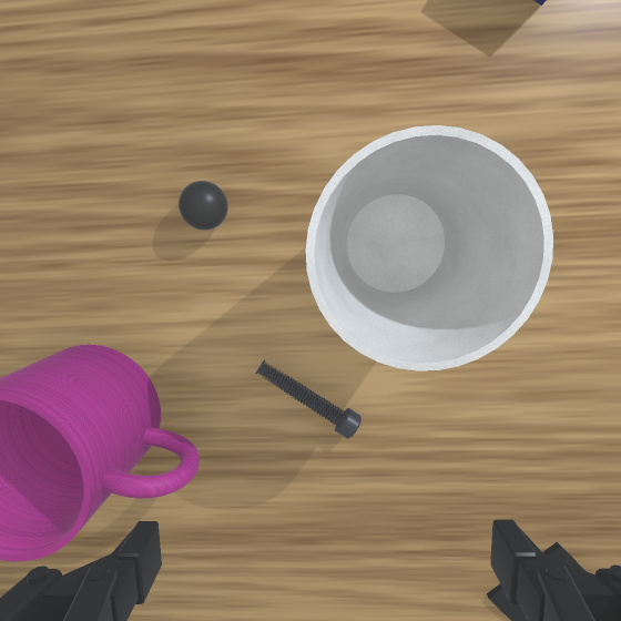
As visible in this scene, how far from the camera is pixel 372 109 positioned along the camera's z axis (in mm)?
231

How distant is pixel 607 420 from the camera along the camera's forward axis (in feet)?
0.83

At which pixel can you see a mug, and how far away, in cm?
(101, 438), 20.6 cm

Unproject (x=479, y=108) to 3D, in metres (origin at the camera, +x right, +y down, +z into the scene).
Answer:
(0.087, -0.104, 0.227)

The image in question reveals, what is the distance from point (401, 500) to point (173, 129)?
25.2 centimetres

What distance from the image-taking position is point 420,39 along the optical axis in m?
0.22

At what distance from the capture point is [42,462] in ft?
0.86

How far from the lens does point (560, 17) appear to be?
8.55 inches

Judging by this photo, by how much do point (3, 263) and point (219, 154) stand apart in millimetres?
143

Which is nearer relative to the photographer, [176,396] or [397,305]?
[397,305]

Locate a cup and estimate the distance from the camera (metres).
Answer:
[429, 247], 0.238 metres

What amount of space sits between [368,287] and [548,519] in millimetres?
179

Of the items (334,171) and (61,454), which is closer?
(334,171)

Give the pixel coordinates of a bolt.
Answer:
(314, 400)

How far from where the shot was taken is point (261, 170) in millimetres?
240

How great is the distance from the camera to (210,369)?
263 millimetres

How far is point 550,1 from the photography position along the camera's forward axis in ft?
0.71

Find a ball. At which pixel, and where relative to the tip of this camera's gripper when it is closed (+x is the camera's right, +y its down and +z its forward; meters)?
(203,205), offset (-0.057, -0.121, 0.090)

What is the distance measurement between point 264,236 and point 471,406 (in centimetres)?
15.3

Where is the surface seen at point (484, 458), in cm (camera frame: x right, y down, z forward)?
(10.2, 8.7, 26.2)

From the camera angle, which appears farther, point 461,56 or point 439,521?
point 439,521
